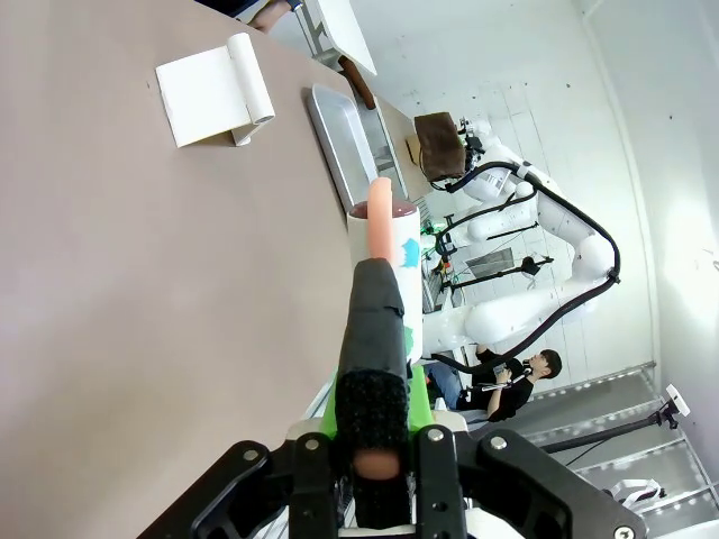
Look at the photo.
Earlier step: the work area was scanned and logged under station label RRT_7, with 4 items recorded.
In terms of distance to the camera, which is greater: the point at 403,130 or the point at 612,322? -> The point at 612,322.
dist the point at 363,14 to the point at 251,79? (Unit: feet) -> Roughly 12.9ft.
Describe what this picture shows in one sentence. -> A gripper's camera looks sideways across a tan table in a white-walled workspace, with a robot arm and a person in the background.
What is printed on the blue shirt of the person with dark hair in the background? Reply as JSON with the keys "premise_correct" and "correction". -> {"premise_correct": false, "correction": "The person's shirt is black, not blue."}
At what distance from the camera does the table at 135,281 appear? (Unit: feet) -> Roughly 1.0ft.
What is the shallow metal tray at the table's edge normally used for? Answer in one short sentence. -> It is normally used for holding or carrying items.
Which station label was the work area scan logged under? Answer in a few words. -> Station label RRT_7
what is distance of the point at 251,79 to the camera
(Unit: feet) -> Roughly 1.3ft.
